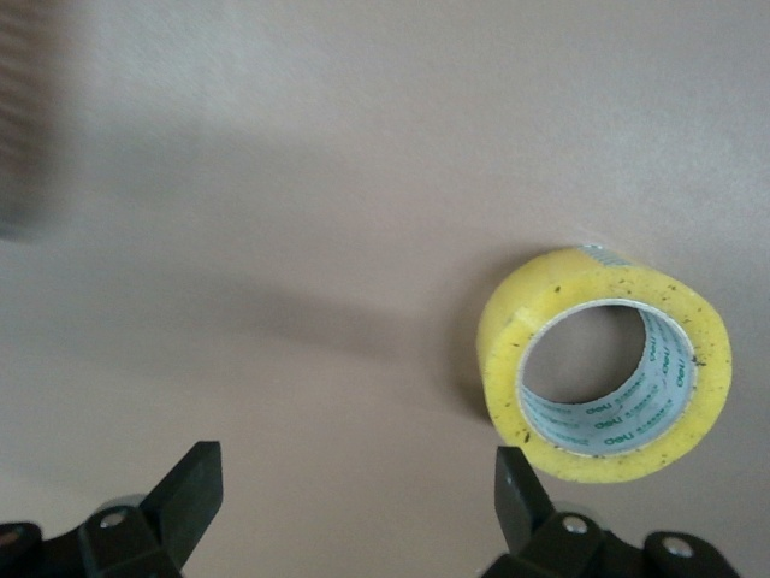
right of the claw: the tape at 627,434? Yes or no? yes
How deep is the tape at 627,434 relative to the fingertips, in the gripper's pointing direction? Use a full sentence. The forward offset of the tape at 627,434 from the gripper's fingertips along the gripper's axis is 6.9 cm.
